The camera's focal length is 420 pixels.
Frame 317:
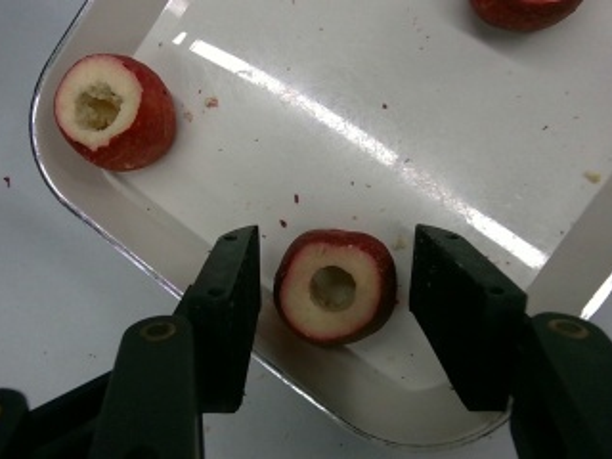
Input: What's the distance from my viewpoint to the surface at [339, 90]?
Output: 119 millimetres.
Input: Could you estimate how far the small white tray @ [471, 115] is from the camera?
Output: 114 millimetres.
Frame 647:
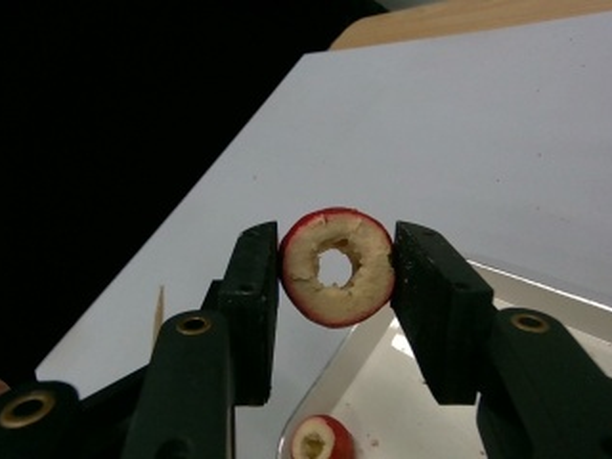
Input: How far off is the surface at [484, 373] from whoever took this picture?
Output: 69 millimetres.
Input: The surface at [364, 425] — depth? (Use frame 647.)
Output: 214 millimetres.
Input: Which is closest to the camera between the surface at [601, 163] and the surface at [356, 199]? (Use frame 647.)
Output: The surface at [601, 163].
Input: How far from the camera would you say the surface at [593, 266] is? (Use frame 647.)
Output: 200 millimetres.
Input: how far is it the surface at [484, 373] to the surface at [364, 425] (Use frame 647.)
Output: 165 millimetres.
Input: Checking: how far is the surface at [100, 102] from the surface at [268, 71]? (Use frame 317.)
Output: 48 millimetres.
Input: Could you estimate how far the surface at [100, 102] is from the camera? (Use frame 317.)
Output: 115 millimetres.
